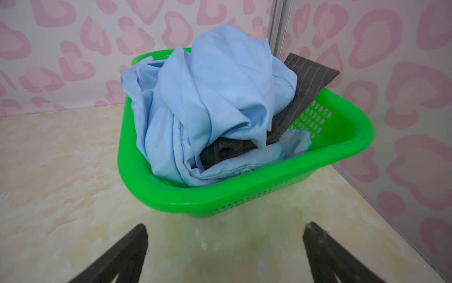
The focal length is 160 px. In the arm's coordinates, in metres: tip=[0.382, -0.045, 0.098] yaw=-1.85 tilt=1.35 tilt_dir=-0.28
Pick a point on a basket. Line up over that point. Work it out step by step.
Basket: pixel (339, 127)
Going straight down, the gripper lands at: (222, 276)
Gap right in the image: about 0.147 m
Gap up in the image: about 0.122 m
Image right, in the arm's axes = (cos(yaw), sin(yaw)) = (cos(-1.85), sin(-1.85)) = (-0.276, -0.961)
Image up, in the arm's axes = (-sin(yaw), cos(yaw)) = (0.961, -0.276)
Move = gap right * image right + gap up * image up = 0.147 * (-0.276, -0.961) + 0.122 * (0.961, -0.276) = (0.077, -0.175) m
Target = tip + move = (0.382, -0.045) + (0.077, -0.175) = (0.459, -0.220) m
Distance to move = sqrt(0.077^2 + (-0.175)^2) = 0.191 m
Lined up before moving (within 0.02 m)? 0.191 >= 0.02, so no
